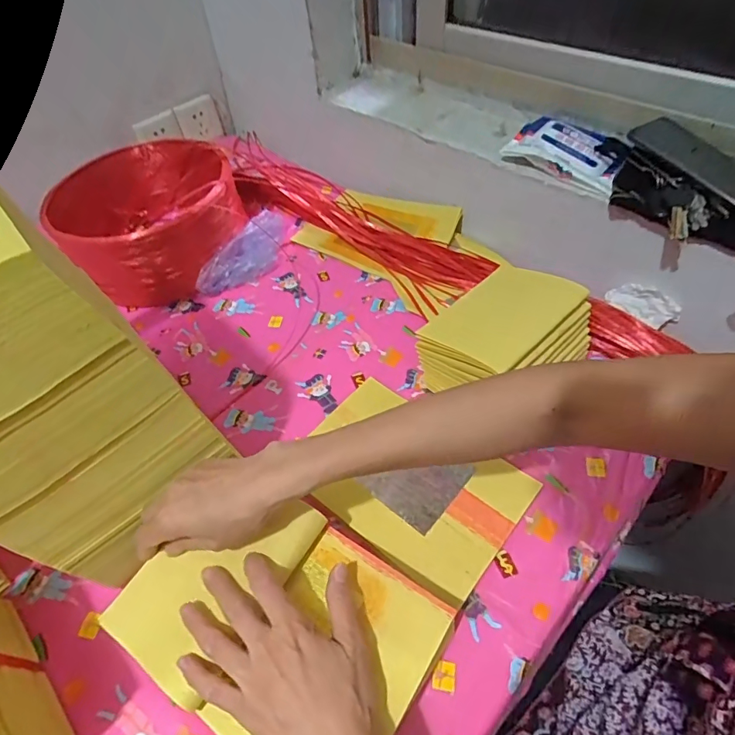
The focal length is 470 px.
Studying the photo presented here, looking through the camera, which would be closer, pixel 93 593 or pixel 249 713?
pixel 249 713

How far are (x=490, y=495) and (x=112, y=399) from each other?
0.348m

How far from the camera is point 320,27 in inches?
32.28

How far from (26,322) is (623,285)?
59.8 centimetres

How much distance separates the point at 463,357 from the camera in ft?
1.567

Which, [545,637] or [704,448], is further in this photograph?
[545,637]

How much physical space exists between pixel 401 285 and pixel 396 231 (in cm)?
9.6

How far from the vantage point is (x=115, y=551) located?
0.408m

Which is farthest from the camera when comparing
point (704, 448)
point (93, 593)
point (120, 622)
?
point (93, 593)

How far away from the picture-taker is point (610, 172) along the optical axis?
56.4 cm

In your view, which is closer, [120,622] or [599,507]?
[120,622]

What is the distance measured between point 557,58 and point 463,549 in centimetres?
62.2

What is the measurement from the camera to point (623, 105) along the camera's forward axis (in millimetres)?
576

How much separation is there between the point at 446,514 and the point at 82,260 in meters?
0.583

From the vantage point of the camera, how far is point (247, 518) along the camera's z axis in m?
0.348

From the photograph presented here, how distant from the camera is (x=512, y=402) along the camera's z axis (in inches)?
13.23

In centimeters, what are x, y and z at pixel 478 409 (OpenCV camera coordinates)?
(8.0, 3.0, 34.1)

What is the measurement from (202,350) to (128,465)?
0.906 ft

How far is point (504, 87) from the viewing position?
2.242 feet

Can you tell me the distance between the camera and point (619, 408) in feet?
0.990

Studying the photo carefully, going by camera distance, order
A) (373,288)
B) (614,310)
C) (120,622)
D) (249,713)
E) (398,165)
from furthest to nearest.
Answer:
(398,165), (373,288), (614,310), (120,622), (249,713)

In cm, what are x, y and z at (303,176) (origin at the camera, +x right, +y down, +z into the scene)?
(-11.8, -35.3, 87.6)

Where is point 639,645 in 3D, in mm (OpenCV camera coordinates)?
(282, 288, 490)
